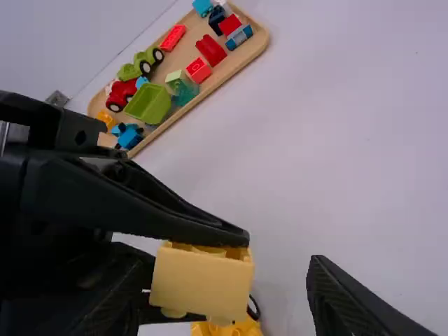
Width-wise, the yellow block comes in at 23 mm.
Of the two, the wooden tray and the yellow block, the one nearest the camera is the yellow block.
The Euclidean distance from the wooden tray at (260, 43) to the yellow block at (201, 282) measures 420 mm.
